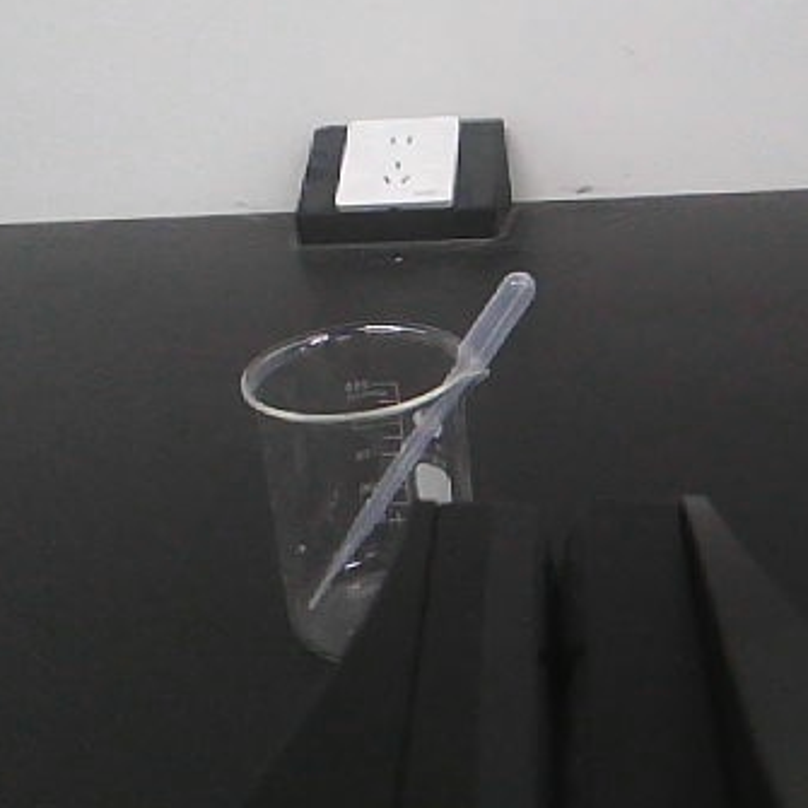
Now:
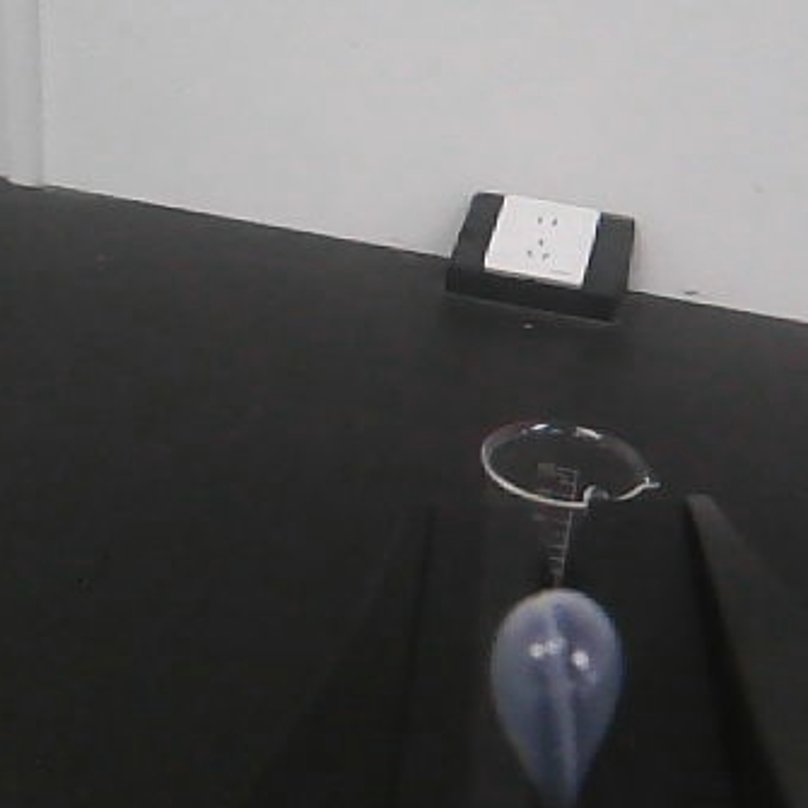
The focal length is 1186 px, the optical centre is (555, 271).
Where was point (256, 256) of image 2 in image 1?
[76, 255]
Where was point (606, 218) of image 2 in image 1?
[469, 124]
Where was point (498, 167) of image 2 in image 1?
[342, 102]
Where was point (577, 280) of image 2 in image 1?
[446, 197]
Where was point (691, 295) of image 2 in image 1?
[584, 192]
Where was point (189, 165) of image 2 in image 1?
out of view
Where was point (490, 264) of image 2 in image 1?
[344, 201]
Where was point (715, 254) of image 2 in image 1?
[600, 140]
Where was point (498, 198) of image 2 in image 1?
[341, 129]
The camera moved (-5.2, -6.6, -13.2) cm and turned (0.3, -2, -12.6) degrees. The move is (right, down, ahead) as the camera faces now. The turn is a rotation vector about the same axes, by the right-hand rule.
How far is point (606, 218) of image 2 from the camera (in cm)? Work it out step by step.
In image 1: (469, 124)
Lens distortion: small
Without the rotation = (469, 124) rotated by (-0.3, 2, 12.6) degrees = (544, 120)
Shift in y = 120 - 218 = -98 px
Pixels from centre = 120 - 271 = -151 px
Depth = (focal length * move down - pixels from centre * move ahead) / shift = (1186 * (-6.6) - (-151) * (-13.2)) / (-98) = (-7827.6 - 1993.2) / (-98) = -9820.8 / (-98) = 100.2 cm
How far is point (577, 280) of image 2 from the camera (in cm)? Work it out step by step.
In image 1: (446, 197)
Lens distortion: small
Without the rotation = (446, 197) rotated by (-0.3, 2, 12.6) degrees = (505, 186)
Shift in y = 186 - 280 = -94 px
Pixels from centre = 186 - 271 = -85 px
Depth = (focal length * move down - pixels from centre * move ahead) / shift = (1186 * (-6.6) - (-85) * (-13.2)) / (-94) = (-7827.6 - 1122) / (-94) = -8949.6 / (-94) = 95.2 cm
